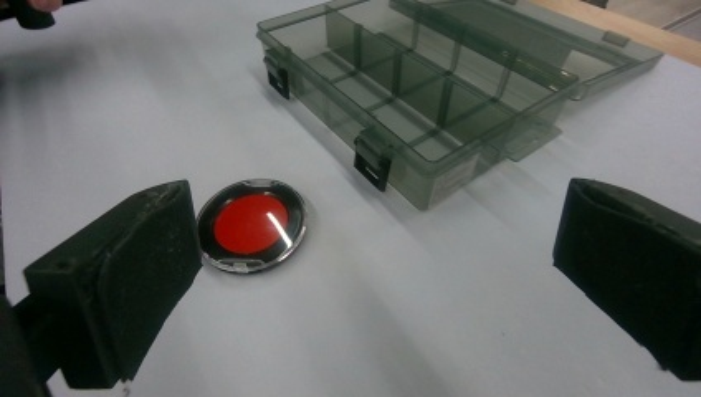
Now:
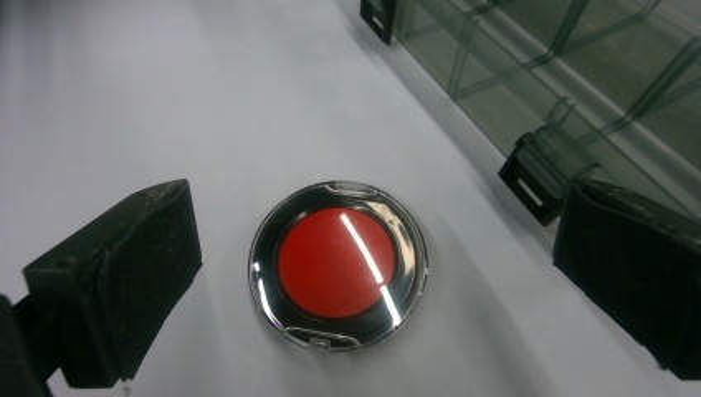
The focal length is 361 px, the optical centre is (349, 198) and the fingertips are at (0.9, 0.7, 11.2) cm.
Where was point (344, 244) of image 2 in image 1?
[257, 214]
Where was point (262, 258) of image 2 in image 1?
[203, 227]
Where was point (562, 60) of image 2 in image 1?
[402, 99]
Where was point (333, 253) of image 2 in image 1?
[250, 220]
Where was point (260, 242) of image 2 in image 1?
[202, 218]
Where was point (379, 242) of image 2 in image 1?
[279, 211]
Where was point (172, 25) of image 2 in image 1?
[137, 97]
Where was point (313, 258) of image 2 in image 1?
[236, 223]
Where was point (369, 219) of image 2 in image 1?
[273, 199]
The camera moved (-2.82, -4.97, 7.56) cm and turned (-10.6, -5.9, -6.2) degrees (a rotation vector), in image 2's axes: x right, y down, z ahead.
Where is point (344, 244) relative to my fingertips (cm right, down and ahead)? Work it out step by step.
Same point in image 1: (257, 214)
Lens distortion: small
Without the rotation = (257, 214) rotated by (10.6, 5.9, 6.2) degrees = (297, 139)
Parallax in y = 139 - 244 = -105 px
Pixels from centre = 139 - 198 = -59 px
Depth = (focal length * move down - pixels from centre * move ahead) / parallax = (361 * (-4.97) - (-59) * 7.56) / (-105) = (-1794.17 - (-446.04)) / (-105) = -1348.13 / (-105) = 12.8 cm
Right of the camera = (x - centre x) * depth / focal length = (344 - 349) * 12.8 / 361 = -0.2 cm
Down from the camera = (y - centre y) * depth / focal length = (244 - 198) * 12.8 / 361 = 1.6 cm
From the fingertips = (right, down, depth) - fingertips = (-0.2, 1.6, 12.8) - (0.9, 0.7, 11.2) = (-1.1, 0.9, 1.6) cm
Would closing now pinch that exact spot? maybe
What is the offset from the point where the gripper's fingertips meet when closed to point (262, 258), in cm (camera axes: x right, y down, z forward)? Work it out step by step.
Same point in image 1: (203, 227)
Lens distortion: small
Without the rotation = (203, 227) rotated by (10.6, 5.9, 6.2) degrees = (245, 147)
Parallax in y = 147 - 258 = -111 px
Pixels from centre = 147 - 198 = -51 px
Depth = (focal length * move down - pixels from centre * move ahead) / parallax = (361 * (-4.97) - (-51) * 7.56) / (-111) = (-1794.17 - (-385.56)) / (-111) = -1408.61 / (-111) = 12.7 cm
Right of the camera = (x - centre x) * depth / focal length = (262 - 349) * 12.7 / 361 = -3.1 cm
Down from the camera = (y - centre y) * depth / focal length = (258 - 198) * 12.7 / 361 = 2.1 cm
From the fingertips = (right, down, depth) - fingertips = (-3.1, 2.1, 12.7) - (0.9, 0.7, 11.2) = (-4.0, 1.4, 1.5) cm
Would closing now pinch that exact spot? no
